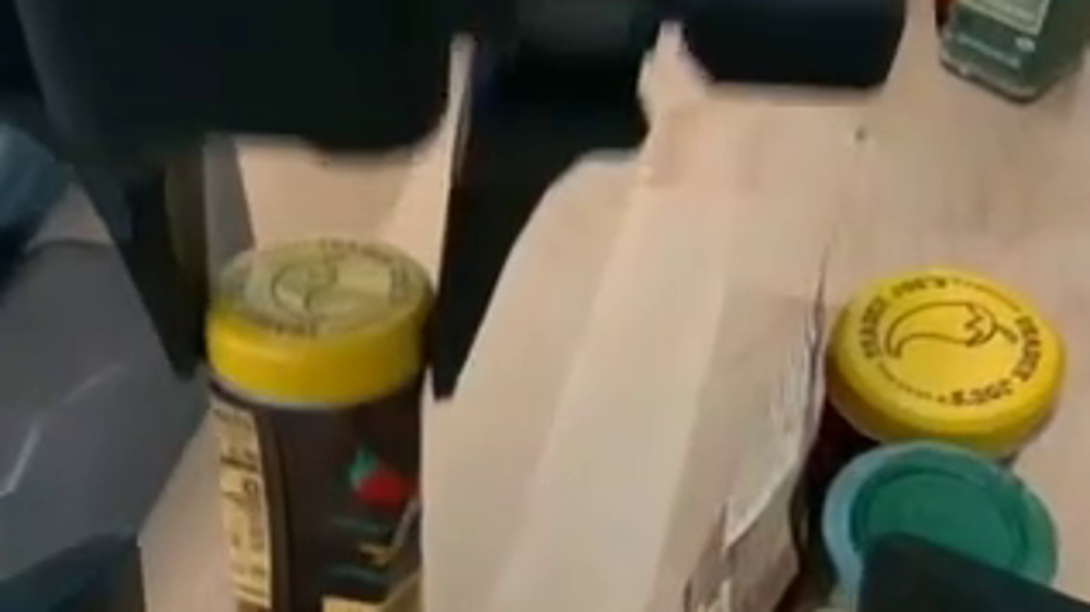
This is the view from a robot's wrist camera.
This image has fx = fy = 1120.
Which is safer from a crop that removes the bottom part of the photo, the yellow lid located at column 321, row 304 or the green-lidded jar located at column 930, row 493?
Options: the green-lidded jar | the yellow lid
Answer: the yellow lid
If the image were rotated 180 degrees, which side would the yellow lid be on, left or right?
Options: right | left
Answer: right
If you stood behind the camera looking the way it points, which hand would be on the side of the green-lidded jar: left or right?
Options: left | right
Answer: right
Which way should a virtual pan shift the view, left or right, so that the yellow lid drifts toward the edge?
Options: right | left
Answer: right
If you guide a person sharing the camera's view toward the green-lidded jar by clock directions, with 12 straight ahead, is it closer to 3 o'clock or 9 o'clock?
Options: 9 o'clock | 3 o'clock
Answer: 3 o'clock
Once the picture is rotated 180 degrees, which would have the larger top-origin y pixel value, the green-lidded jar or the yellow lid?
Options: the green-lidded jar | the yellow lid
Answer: the yellow lid
